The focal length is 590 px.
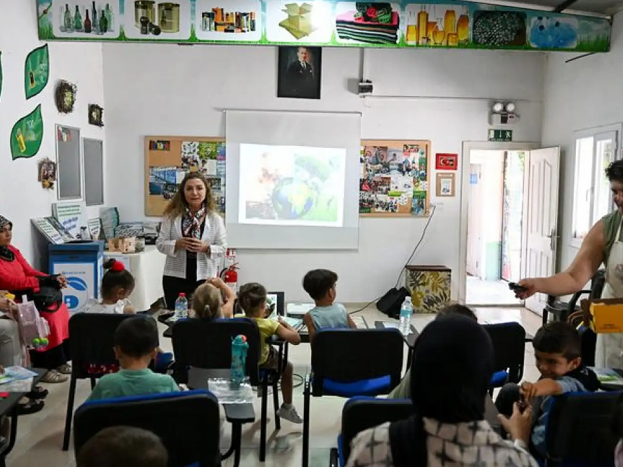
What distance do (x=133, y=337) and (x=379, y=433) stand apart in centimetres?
126

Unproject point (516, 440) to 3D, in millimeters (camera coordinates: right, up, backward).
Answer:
(580, -586, -1635)

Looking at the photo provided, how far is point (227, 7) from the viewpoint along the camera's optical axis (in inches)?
180

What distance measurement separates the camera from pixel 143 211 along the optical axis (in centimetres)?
688

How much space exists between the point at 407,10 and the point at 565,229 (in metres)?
2.95

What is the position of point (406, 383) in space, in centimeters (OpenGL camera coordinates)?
(35, -55, -214)

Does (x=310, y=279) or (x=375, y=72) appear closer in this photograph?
(x=310, y=279)

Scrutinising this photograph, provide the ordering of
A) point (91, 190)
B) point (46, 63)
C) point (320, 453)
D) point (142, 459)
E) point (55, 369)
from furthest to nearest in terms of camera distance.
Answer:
point (91, 190) → point (46, 63) → point (55, 369) → point (320, 453) → point (142, 459)

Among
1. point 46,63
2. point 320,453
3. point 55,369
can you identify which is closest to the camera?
point 320,453

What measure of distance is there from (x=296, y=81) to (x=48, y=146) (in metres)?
2.72

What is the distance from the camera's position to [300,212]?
686cm

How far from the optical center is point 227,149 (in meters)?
6.74

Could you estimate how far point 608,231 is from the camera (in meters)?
2.35

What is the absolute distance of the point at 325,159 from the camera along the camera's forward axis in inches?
267

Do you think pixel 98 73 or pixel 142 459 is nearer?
pixel 142 459

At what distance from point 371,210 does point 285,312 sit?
2.99 metres

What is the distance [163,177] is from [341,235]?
2.16 meters

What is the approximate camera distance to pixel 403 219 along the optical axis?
6923mm

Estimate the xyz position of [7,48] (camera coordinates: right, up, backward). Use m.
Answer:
(-2.36, 1.43, -4.66)

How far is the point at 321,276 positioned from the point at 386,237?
3.87m

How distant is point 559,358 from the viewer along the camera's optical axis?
6.83 ft

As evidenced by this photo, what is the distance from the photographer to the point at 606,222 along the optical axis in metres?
2.36

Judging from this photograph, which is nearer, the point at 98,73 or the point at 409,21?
the point at 409,21
